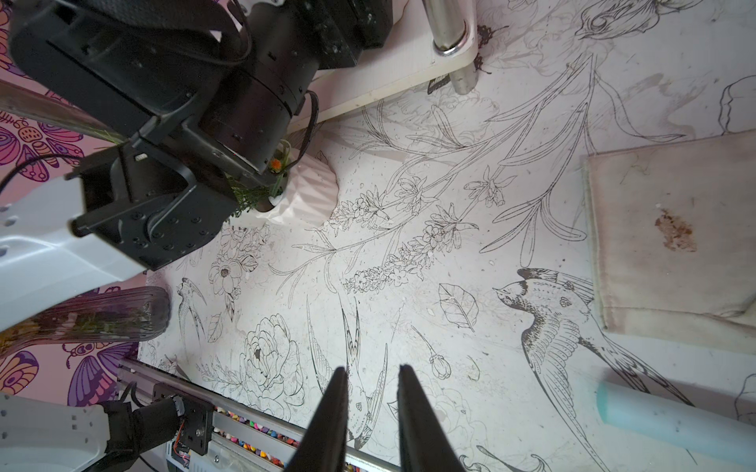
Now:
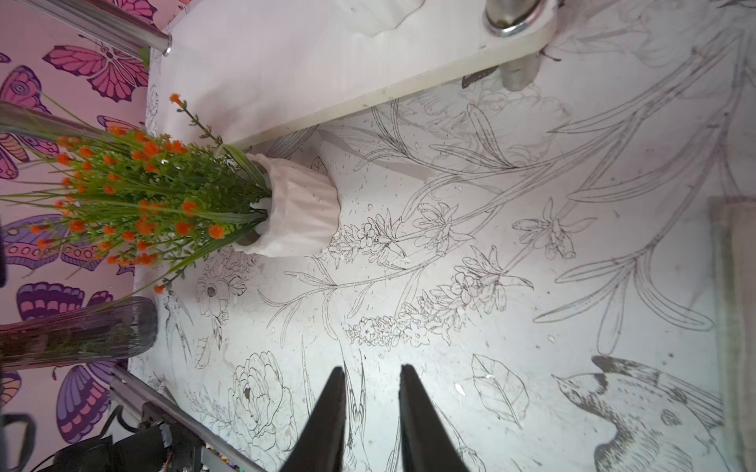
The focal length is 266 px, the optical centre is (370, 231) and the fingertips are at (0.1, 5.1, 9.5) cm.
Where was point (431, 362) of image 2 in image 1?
[409, 296]
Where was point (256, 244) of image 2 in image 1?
[273, 211]
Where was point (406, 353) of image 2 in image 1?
[391, 292]
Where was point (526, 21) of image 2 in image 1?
[457, 46]
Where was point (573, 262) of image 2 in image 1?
[503, 207]
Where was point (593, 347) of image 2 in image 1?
[518, 264]
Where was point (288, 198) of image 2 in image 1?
[300, 174]
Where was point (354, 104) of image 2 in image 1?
[350, 105]
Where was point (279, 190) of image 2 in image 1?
[293, 167]
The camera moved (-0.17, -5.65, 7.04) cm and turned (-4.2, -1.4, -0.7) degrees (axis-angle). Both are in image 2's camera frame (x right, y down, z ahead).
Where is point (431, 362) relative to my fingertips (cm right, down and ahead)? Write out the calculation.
In image 1: (409, 296)
Lens distortion: small
Corrected for the turn = (409, 296) rotated by (4.2, 1.4, 0.7) degrees = (414, 276)
Shift in y = 276 - 362 = -86 px
Pixels from centre = 276 - 231 = 45 px
Depth = (focal length * move down - pixels from centre * move ahead) / shift = (266 * (-5.65) - 45 * 7.04) / (-86) = (-1502.9 - 316.8) / (-86) = -1819.7 / (-86) = 21.2 cm
Right of the camera ≈ 4.9 cm
Down from the camera ≈ 9.8 cm
Offset = (right, down, depth) - fingertips = (4.9, 9.8, 21.2) - (0.1, 5.1, 9.5) = (4.8, 4.7, 11.7) cm
If I closed now, would that point be between the fingertips? no
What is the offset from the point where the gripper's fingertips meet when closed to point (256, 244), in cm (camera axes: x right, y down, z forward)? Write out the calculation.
In image 1: (273, 211)
Lens distortion: small
Corrected for the turn = (273, 211) rotated by (4.2, 1.4, 0.7) degrees = (280, 190)
Shift in y = 190 - 244 = -54 px
Pixels from centre = 190 - 231 = -41 px
Depth = (focal length * move down - pixels from centre * move ahead) / shift = (266 * (-5.65) - (-41) * 7.04) / (-54) = (-1502.9 - (-288.64)) / (-54) = -1214.26 / (-54) = 22.5 cm
Right of the camera = (x - centre x) * depth / focal length = (256 - 370) * 22.5 / 266 = -9.6 cm
Down from the camera = (y - centre y) * depth / focal length = (244 - 231) * 22.5 / 266 = 1.1 cm
Offset = (right, down, depth) - fingertips = (-9.6, 1.1, 22.5) - (0.1, 5.1, 9.5) = (-9.7, -4.0, 13.0) cm
If I closed now, would that point be between the fingertips? no
